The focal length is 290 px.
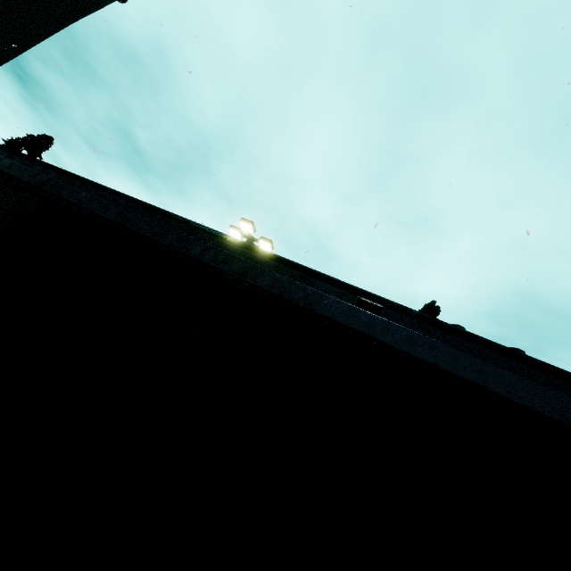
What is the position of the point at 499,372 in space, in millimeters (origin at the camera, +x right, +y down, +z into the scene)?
(827, 337, 1104)

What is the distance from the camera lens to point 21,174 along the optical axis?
2037mm

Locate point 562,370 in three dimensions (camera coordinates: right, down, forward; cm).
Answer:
(106, 33, 109)

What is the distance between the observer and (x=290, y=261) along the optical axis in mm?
1454

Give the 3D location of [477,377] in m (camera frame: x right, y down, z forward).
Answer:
(0.74, 0.36, 1.10)

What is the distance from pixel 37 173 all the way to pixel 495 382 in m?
2.96

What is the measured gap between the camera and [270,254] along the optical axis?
4.91 feet

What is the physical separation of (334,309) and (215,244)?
78cm

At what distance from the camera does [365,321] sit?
126 centimetres

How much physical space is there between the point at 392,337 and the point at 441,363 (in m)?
0.20

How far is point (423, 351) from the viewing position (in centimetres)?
117

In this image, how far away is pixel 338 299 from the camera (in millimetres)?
1327

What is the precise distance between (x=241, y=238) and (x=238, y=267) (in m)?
13.4

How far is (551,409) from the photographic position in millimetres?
1027

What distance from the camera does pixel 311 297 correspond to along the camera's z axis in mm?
1339

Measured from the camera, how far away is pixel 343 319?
4.16 feet
